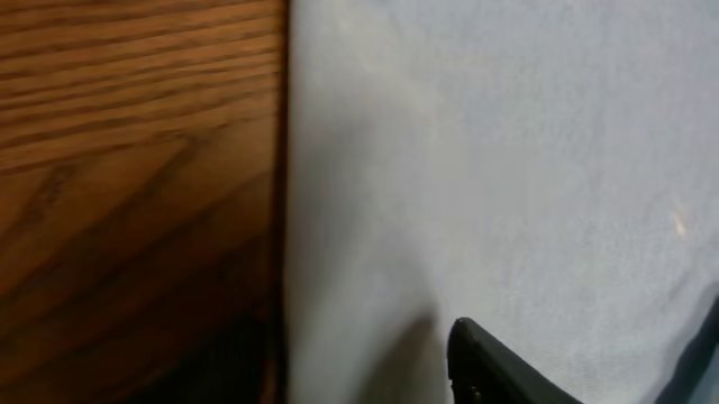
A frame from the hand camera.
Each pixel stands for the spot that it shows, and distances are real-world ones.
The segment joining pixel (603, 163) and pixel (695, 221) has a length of 48 mm.
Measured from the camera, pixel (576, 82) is 131 mm away.
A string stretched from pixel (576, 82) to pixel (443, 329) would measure 100 mm.
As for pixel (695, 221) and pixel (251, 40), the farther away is pixel (695, 221).
